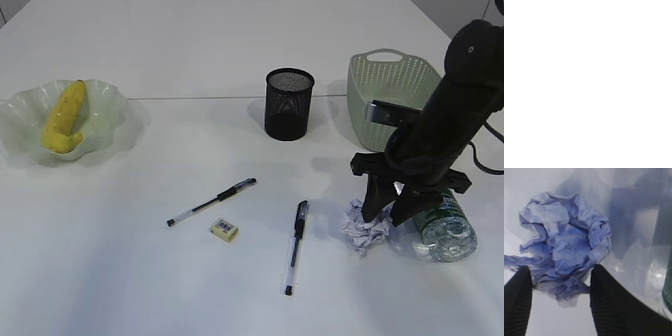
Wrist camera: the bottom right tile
For the waste paper at (567, 248), what's the left/right correction for the gripper? Reply in plain English.
Answer:
0.4 centimetres to the right, more or less.
